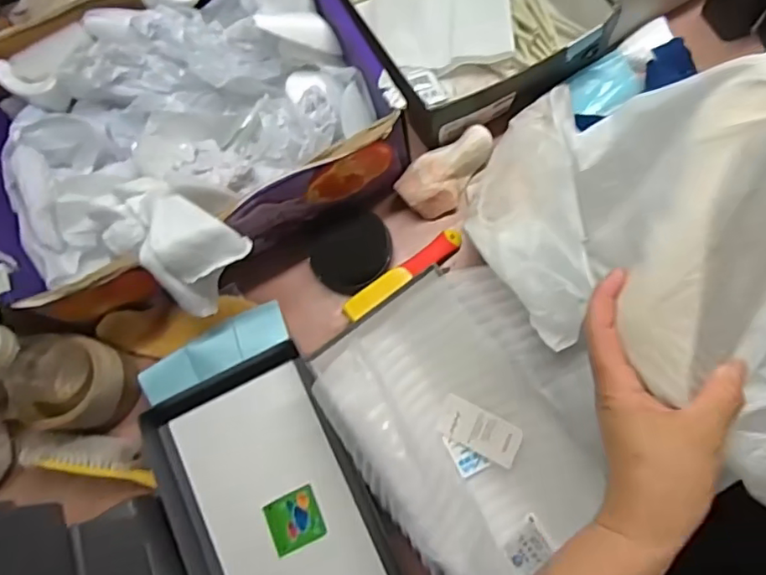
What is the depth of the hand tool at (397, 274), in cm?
63.2
